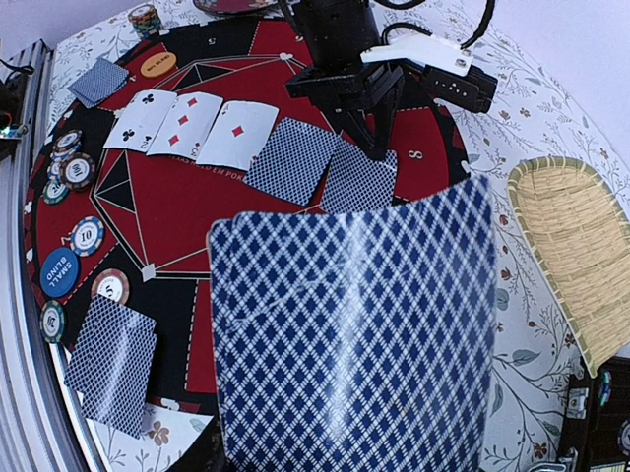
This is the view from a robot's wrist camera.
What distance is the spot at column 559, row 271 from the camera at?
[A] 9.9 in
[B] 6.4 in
A
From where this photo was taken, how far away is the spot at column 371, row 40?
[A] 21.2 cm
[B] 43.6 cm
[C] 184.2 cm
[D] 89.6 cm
A
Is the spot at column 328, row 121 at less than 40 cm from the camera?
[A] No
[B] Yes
B
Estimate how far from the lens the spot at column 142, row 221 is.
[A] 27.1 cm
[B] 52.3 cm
A
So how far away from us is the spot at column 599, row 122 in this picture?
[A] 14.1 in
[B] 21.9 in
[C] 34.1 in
A
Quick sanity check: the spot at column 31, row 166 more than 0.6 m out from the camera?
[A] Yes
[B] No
B
